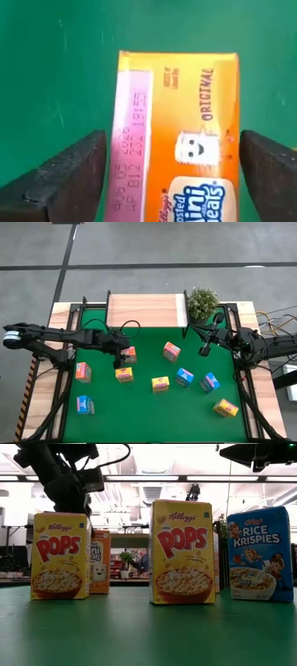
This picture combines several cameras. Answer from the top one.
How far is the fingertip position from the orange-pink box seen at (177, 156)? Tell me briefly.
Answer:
1.7 centimeters.
